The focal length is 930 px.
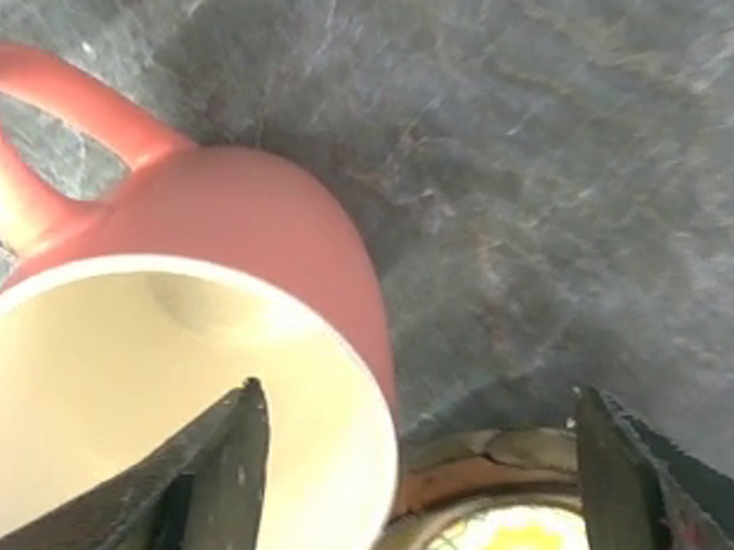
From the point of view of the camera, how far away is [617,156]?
0.250m

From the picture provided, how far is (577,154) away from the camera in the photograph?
0.250m

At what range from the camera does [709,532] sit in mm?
84

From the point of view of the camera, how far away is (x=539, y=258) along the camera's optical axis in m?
0.263

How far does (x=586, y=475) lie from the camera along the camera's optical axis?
0.136 meters

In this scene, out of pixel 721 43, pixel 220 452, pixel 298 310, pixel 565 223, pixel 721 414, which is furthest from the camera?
pixel 721 414

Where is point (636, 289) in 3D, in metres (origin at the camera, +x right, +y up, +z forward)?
(0.079, -0.004, 0.267)

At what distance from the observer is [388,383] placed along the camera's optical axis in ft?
0.543

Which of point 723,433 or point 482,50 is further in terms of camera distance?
point 723,433

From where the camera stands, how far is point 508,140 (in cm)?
24.8

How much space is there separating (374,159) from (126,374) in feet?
0.280

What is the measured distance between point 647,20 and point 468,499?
13.0 centimetres

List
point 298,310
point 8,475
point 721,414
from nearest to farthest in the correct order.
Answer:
point 298,310 → point 8,475 → point 721,414

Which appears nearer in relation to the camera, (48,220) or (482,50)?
(48,220)

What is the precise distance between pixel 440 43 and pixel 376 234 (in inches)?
2.19

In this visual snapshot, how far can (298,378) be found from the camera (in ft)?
0.827

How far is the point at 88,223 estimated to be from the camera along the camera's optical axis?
0.166m

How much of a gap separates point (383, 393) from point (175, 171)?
72mm

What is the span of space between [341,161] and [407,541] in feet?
0.332

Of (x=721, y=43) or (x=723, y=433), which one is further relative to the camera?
(x=723, y=433)

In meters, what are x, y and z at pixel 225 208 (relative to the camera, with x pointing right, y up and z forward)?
(-0.026, 0.012, 0.176)

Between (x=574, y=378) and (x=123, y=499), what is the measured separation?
0.201 meters

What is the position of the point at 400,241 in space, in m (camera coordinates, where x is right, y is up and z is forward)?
(0.010, 0.009, 0.261)
